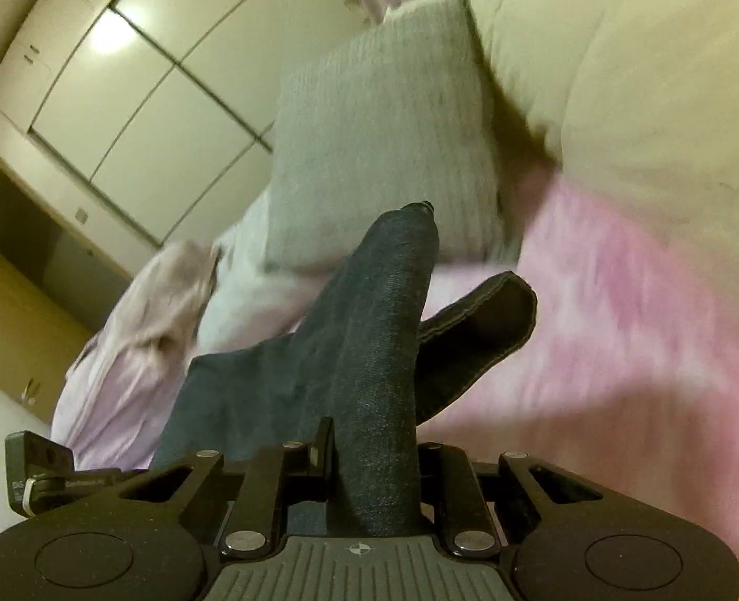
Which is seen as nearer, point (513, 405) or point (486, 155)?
point (513, 405)

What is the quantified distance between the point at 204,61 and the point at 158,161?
627 millimetres

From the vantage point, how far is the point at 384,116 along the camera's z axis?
44.4cm

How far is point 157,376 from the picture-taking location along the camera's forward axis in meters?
0.642

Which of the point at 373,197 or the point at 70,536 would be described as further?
the point at 373,197

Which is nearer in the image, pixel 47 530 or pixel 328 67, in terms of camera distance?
pixel 47 530

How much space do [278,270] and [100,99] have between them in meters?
2.059

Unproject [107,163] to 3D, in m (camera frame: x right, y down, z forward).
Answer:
(-1.539, -0.856, 1.782)

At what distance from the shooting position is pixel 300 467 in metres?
0.087

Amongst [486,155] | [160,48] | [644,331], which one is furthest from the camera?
[160,48]

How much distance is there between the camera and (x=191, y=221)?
204.4 cm

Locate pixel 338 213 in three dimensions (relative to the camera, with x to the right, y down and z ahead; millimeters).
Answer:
(-39, -114, 491)

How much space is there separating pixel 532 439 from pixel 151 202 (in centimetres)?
231.2

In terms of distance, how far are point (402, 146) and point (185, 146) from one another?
185.4 cm

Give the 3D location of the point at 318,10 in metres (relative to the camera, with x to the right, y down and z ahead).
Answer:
(-0.220, -1.427, 1.456)

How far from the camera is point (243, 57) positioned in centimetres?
159.4

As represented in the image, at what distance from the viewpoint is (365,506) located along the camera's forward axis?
0.076 meters

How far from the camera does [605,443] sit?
209 millimetres

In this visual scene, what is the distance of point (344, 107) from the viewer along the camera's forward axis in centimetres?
47.4

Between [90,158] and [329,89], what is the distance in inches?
84.73

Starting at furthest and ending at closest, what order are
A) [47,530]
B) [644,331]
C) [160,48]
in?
[160,48]
[644,331]
[47,530]

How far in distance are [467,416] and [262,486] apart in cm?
26.4

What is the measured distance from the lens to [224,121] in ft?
5.811
